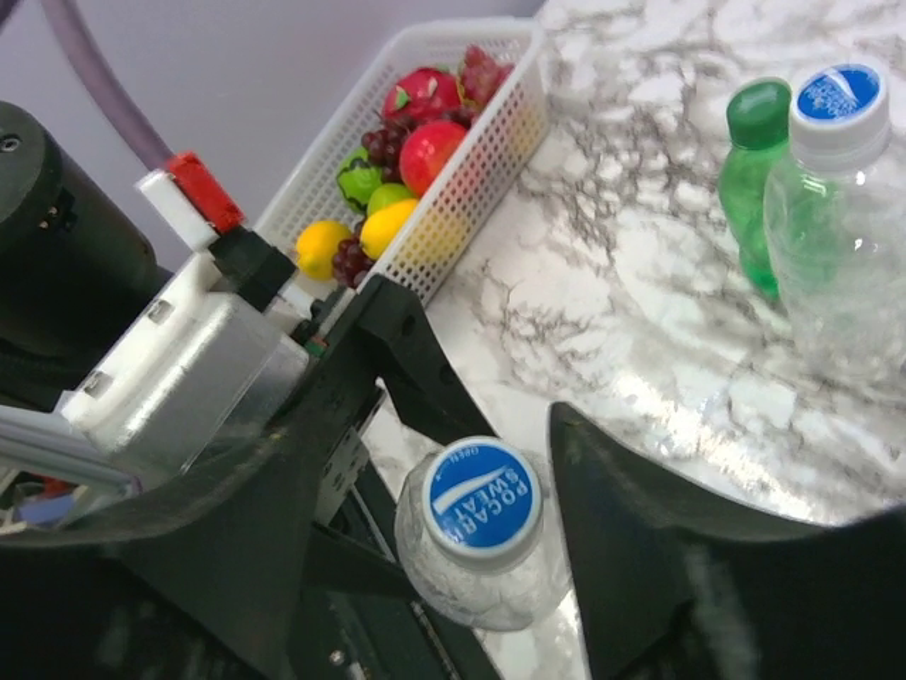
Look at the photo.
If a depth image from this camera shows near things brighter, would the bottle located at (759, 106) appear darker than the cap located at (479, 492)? yes
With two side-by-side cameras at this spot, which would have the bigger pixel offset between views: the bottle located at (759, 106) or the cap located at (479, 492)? the cap
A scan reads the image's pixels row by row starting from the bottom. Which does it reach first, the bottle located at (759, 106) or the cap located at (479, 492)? the cap
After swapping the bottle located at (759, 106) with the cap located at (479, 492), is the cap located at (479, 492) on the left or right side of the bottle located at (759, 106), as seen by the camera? right
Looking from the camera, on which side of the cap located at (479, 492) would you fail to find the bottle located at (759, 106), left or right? left
